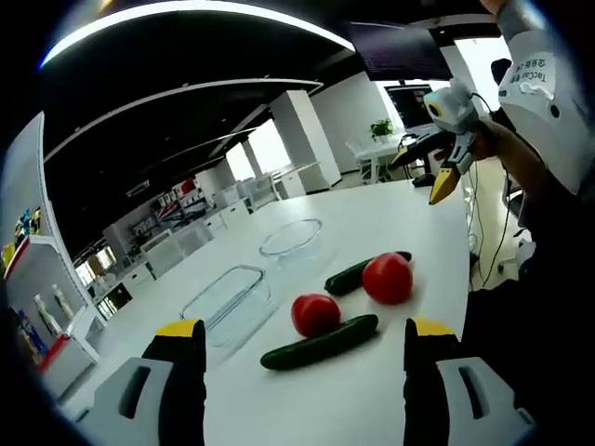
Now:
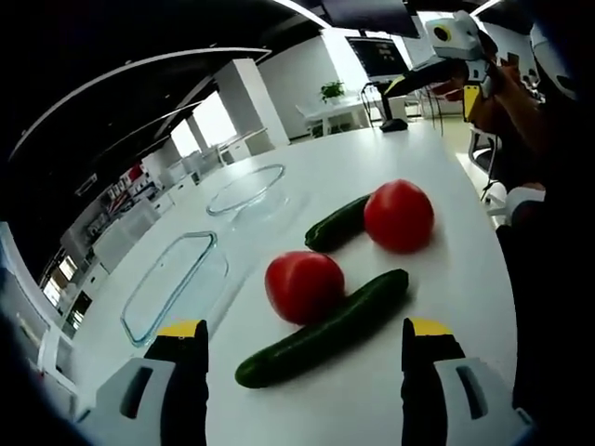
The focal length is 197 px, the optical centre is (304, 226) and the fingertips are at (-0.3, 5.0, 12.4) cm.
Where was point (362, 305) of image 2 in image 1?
[342, 331]
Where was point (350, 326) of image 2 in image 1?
[333, 343]
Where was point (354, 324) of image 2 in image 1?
[336, 341]
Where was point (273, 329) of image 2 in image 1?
[291, 339]
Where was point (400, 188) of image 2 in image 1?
[390, 260]
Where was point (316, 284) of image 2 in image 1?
[319, 315]
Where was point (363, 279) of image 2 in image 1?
[350, 316]
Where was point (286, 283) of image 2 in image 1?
[303, 312]
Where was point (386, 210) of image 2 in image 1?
[377, 274]
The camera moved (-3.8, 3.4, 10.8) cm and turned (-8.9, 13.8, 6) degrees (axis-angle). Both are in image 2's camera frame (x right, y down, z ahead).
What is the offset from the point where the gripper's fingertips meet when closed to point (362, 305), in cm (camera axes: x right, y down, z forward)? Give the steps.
In image 1: (342, 331)
Lens distortion: too large to triangulate
Estimated depth: about 13.5 cm
Right of the camera: about 4.3 cm
Down from the camera: about 6.0 cm
Offset = (right, down, depth) - fingertips = (4.3, 6.0, 13.5) - (-0.3, 5.0, 12.4) = (4.6, 1.0, 1.1) cm
Would closing now pinch that exact spot? maybe
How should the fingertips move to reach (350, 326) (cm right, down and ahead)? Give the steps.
In image 1: (333, 343)
Lens distortion: too large to triangulate
Estimated depth: about 13.0 cm
Right of the camera: about 3.5 cm
Down from the camera: about 7.5 cm
Offset = (right, down, depth) - fingertips = (3.5, 7.5, 13.0) - (-0.3, 5.0, 12.4) = (3.8, 2.5, 0.6) cm
Would closing now pinch that exact spot? no
